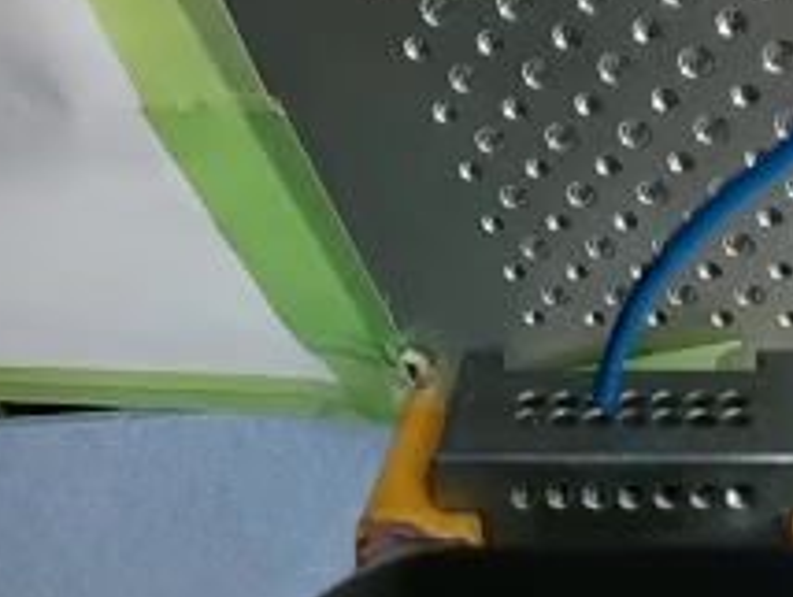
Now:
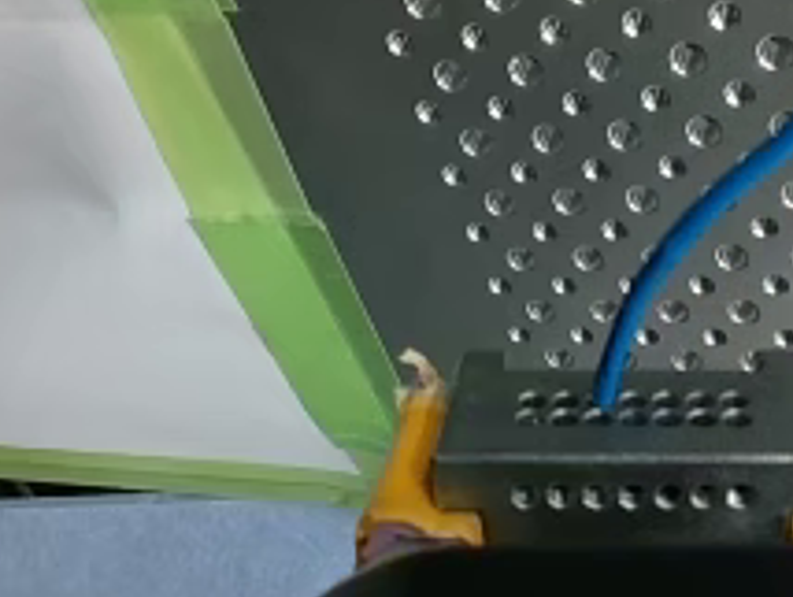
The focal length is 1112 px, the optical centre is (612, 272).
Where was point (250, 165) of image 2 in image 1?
[200, 44]
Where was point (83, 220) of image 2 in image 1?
[32, 114]
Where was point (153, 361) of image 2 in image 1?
[117, 267]
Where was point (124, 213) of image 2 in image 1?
[73, 104]
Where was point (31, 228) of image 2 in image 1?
out of view
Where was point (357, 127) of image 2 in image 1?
out of view
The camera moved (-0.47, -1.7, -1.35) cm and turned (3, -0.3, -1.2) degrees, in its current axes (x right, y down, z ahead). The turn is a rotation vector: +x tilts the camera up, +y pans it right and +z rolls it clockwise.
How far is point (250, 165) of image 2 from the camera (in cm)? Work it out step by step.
Match in image 1: (200, 44)
Lens distortion: small
With the camera's turn undone = (200, 44) rotated by (-3, 0.3, 1.2) degrees = (215, 96)
Shift in y = 96 − 165 = -69 px
Pixels from centre = 96 − 272 = -176 px
Depth = (focal length × move down − pixels from centre × move ahead) / shift = (1112 × (-1.7) − (-176) × (-1.35)) / (-69) = (-1890.4 − 237.6) / (-69) = -2128 / (-69) = 30.8 cm
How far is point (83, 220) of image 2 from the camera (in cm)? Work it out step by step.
Match in image 1: (32, 114)
Lens distortion: small
With the camera's turn undone = (32, 114) rotated by (-3, 0.3, 1.2) degrees = (46, 161)
Shift in y = 161 − 220 = -59 px
Pixels from centre = 161 − 272 = -111 px
Depth = (focal length × move down − pixels from centre × move ahead) / shift = (1112 × (-1.7) − (-111) × (-1.35)) / (-59) = (-1890.4 − 149.85) / (-59) = -2040.25 / (-59) = 34.6 cm
